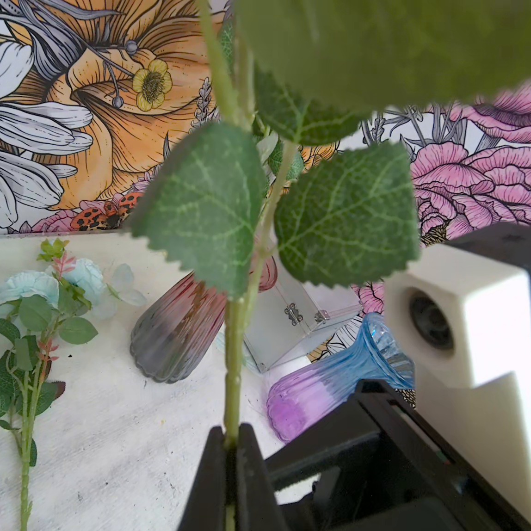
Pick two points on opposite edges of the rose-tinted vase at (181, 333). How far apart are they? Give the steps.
Physical size ≈ 9.2 cm
Edge pixels: (147, 309), (206, 350)
Size in the image = √((206 - 147)² + (350 - 309)²) = 72 px
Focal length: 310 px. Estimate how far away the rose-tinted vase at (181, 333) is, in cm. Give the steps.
Depth = focal length · physical size / size in the image = 310 · 9.2 / 72 = 39.6 cm
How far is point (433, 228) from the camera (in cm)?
55.5
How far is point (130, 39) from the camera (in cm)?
36.6
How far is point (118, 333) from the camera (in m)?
0.449
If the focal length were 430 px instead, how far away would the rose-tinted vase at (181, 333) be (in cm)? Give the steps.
Depth = focal length · physical size / size in the image = 430 · 9.2 / 72 = 54.9 cm
